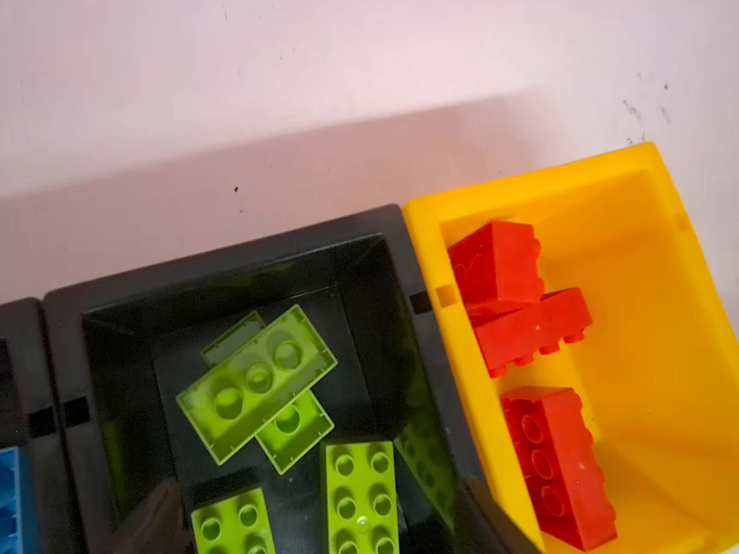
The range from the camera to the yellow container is eighteen centimetres.
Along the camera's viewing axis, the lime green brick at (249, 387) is seventeen centimetres out.
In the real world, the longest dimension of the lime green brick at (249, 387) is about six centimetres.
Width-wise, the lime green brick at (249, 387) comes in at three centimetres.
